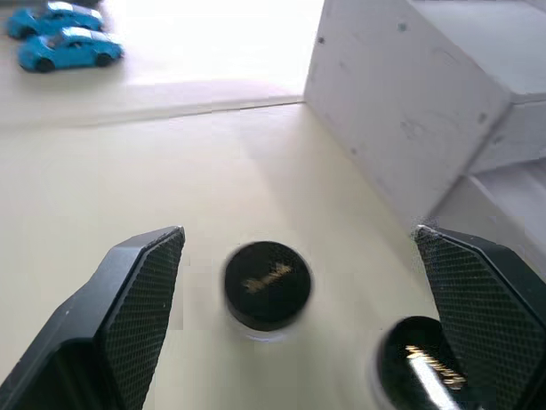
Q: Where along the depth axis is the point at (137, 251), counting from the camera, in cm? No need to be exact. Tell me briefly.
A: About 7 cm.
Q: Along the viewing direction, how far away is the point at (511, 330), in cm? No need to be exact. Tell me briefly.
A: Depth: 6 cm.
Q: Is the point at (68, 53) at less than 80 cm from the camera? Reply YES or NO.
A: YES
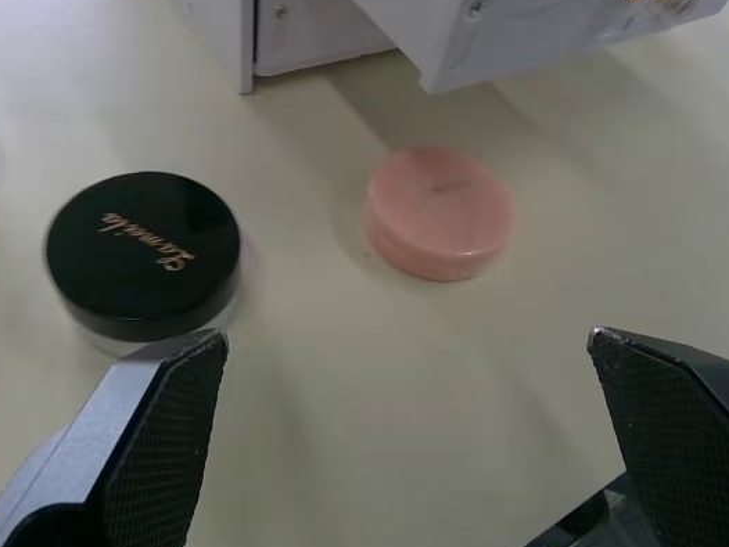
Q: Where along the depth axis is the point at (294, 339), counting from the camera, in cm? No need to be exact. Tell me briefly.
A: About 16 cm.
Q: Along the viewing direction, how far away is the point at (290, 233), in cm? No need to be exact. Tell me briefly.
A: Depth: 19 cm.
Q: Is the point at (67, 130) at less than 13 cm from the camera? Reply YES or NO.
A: NO
